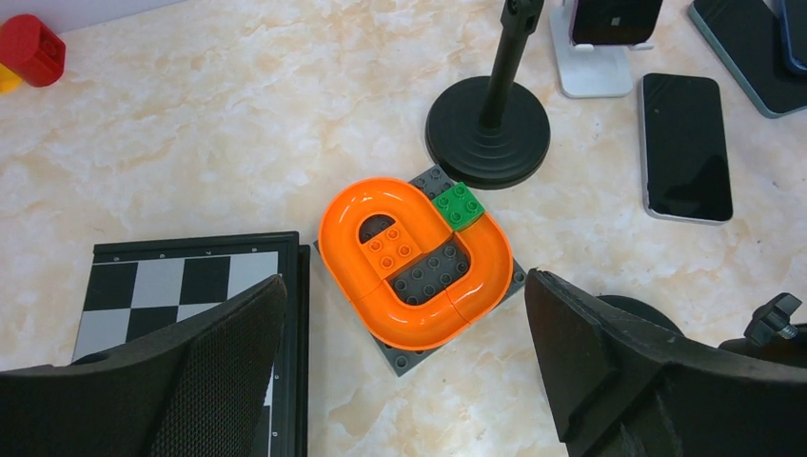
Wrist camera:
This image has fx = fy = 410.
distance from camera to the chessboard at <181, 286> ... 30.1 centimeters
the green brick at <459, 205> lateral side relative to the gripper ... Right
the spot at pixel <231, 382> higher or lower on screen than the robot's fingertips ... Lower
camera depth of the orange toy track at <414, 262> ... 32.2 centimeters
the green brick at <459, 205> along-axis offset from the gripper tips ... 14.4 centimeters
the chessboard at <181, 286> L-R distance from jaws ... Left: 16.9 centimeters
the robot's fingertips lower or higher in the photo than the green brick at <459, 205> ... Lower
